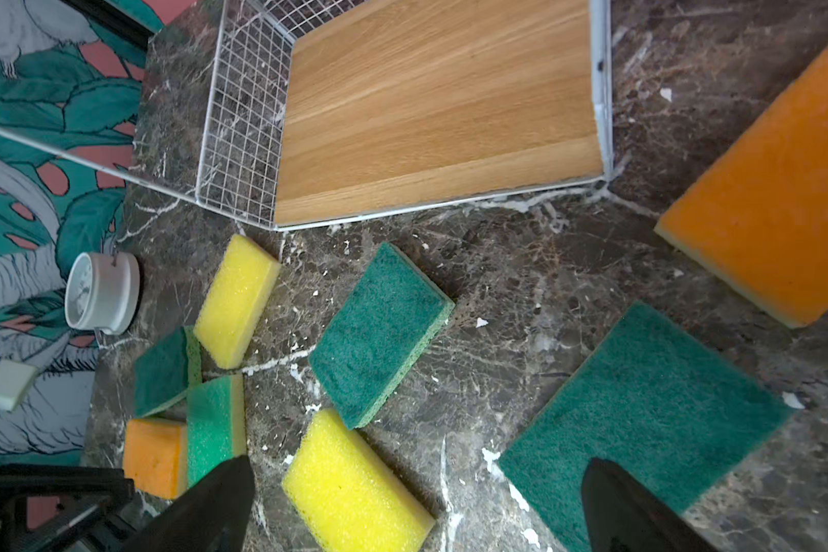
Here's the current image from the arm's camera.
1. I'm about to grab the small green sponge located at (396, 309). How wide is it, in centimetres?
7.1 cm
2. Estimate the actual length of the small green sponge located at (396, 309). I need it in centimetres.
11.6 cm
3. Which one is more in the foreground, the squeezed orange sponge located at (792, 217) or the small green sponge located at (396, 309)?
the squeezed orange sponge
4. Which is more close to camera, the dark green sponge located at (655, 407) or the yellow sponge located at (369, 522)?
the dark green sponge
